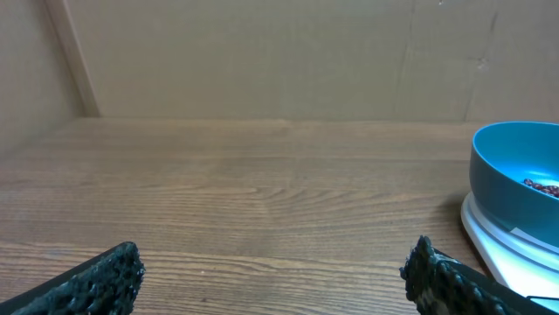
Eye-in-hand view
Where along the depth axis is pixel (30, 134), counting from the camera? I need it in mm. No need to be exact. Number only. 577
So which is further, pixel (117, 20) or pixel (102, 220)? pixel (117, 20)
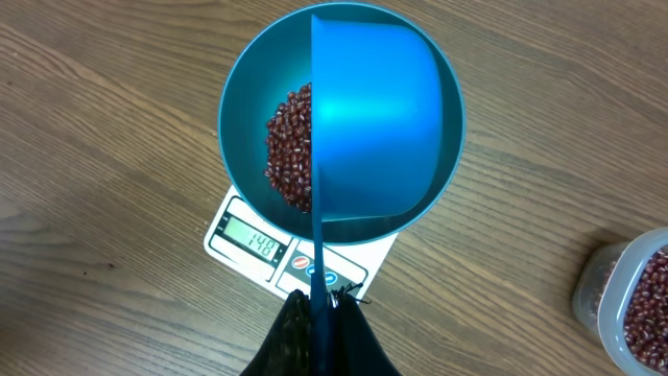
Where along the depth axis is pixel (343, 253), counting from the camera? I need it in mm. No need to be exact. Number only. 302
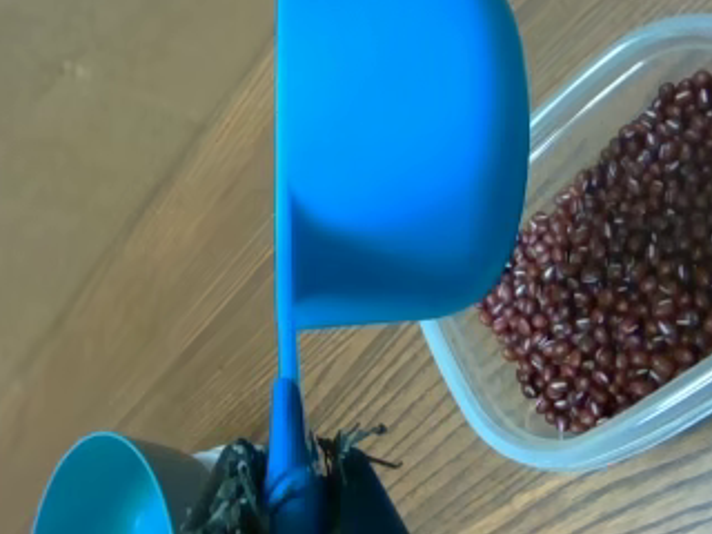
Where along the depth axis is pixel (163, 54), counting from the camera? I need it in mm. No need to be exact. Number only. 524
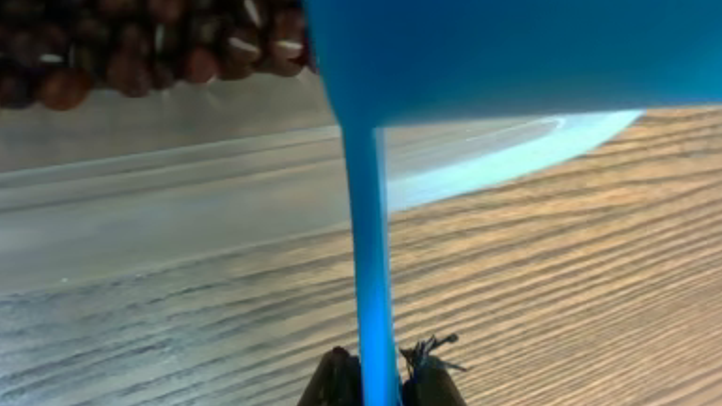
Where along the depth axis is pixel (17, 76), counting from the camera? I need it in mm. No need to be exact. Number only. 87
